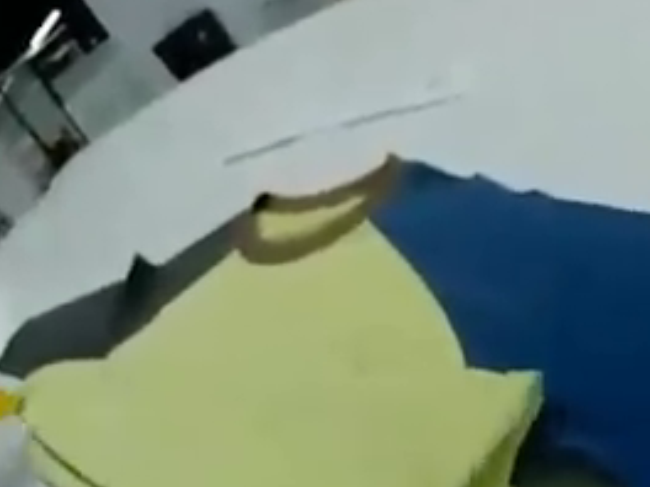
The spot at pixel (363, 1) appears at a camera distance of 36.6 inches.
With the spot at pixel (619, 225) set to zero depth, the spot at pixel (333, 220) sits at 5.1 inches.
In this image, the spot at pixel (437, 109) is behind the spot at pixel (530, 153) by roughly 4.2 inches.
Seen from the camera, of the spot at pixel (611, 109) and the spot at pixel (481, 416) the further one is the spot at pixel (611, 109).
